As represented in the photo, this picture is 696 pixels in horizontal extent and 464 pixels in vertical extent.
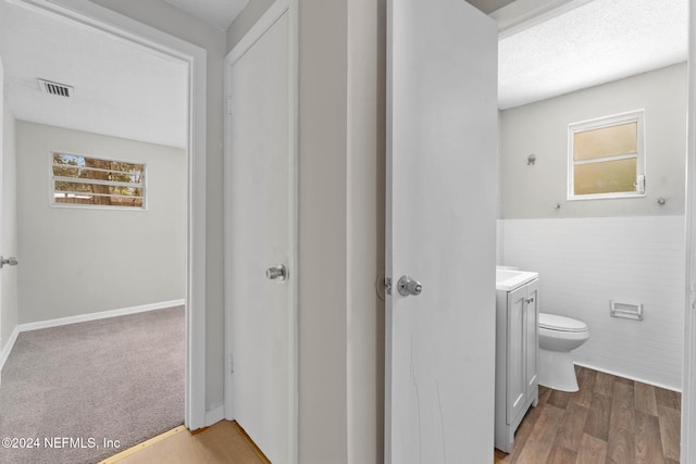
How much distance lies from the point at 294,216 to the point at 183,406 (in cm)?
163

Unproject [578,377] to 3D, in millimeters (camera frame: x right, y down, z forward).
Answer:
(1807, 1145, 2406)

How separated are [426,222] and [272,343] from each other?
0.90 metres

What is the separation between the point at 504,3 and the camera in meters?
1.24

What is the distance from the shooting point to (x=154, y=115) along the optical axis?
10.6ft

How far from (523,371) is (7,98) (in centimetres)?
462

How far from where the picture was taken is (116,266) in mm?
4047

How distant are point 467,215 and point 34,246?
4.59 meters

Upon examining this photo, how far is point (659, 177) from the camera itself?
2.28m

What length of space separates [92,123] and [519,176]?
4.67m

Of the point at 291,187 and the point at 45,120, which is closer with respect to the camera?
the point at 291,187

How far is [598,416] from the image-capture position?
1.88m

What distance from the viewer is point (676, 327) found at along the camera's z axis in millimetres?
2178

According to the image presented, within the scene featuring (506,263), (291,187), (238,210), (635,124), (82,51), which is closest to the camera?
(291,187)

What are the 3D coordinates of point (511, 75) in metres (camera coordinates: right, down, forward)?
(1.30, -1.25, 2.44)

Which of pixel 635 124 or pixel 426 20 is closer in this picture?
pixel 426 20

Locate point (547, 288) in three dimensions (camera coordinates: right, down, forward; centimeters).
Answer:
(183, 52, 281)

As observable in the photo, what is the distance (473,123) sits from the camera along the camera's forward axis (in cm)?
119

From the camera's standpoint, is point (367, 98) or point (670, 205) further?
point (670, 205)

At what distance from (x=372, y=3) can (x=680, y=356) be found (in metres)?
3.08

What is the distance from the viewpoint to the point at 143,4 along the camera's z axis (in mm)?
1508

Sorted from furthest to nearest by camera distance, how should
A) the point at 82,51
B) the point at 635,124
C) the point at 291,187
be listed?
1. the point at 635,124
2. the point at 82,51
3. the point at 291,187

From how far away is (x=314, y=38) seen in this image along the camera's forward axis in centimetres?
107
